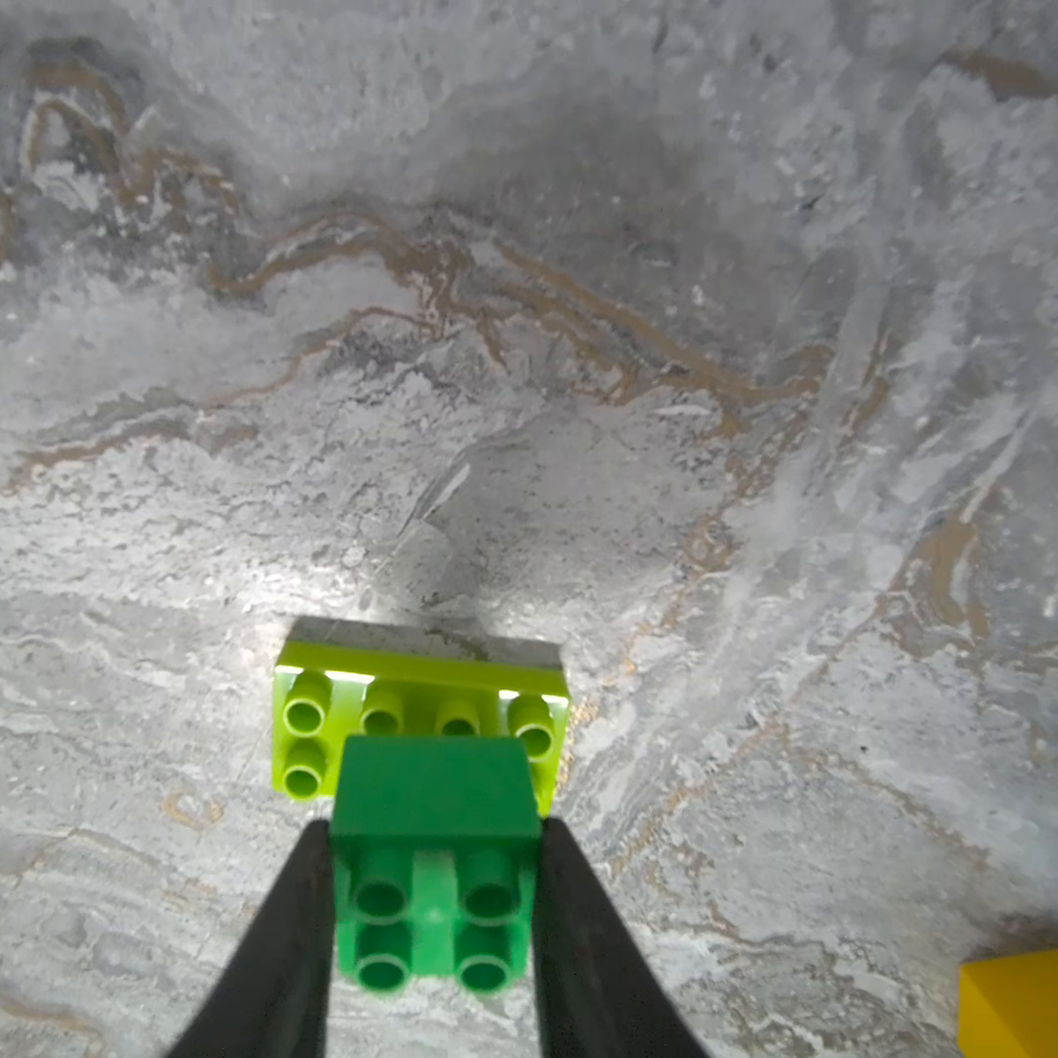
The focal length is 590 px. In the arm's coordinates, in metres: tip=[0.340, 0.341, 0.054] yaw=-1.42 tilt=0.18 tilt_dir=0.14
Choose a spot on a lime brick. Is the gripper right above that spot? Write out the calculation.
Lime brick: pixel (407, 681)
Spot straight below the gripper: (444, 856)
Gap right in the image ≈ -0.009 m
Gap up in the image ≈ 0.009 m
Image right, in the arm's axes = (cos(yaw), sin(yaw)) = (cos(-1.42), sin(-1.42)) = (0.150, -0.989)
Image up, in the arm's axes = (-sin(yaw), cos(yaw)) = (0.989, 0.150)
Move = gap right × image right + gap up × image up = -0.009 × (0.150, -0.989) + 0.009 × (0.989, 0.150) = (0.008, 0.010) m
New position = tip + move = (0.340, 0.341) + (0.008, 0.010) = (0.348, 0.351) m
Distance to move = √(0.008² + 0.010²) = 0.013 m
Lined up (within 0.02 m)? 0.013 < 0.02, so yes
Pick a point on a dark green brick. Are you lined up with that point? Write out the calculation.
Dark green brick: pixel (436, 787)
Spot straight below the gripper: (444, 856)
Gap right in the image ≈ -0.002 m
Gap up in the image ≈ 0.012 m
Image right, in the arm's axes = (cos(yaw), sin(yaw)) = (cos(-1.42), sin(-1.42)) = (0.150, -0.989)
Image up, in the arm's axes = (-sin(yaw), cos(yaw)) = (0.989, 0.150)
Move = gap right × image right + gap up × image up = -0.002 × (0.150, -0.989) + 0.012 × (0.989, 0.150) = (0.012, 0.004) m
New position = tip + move = (0.340, 0.341) + (0.012, 0.004) = (0.352, 0.345) m
Distance to move = √(0.012² + 0.004²) = 0.013 m
Lined up (within 0.02 m)? 0.013 < 0.02, so yes
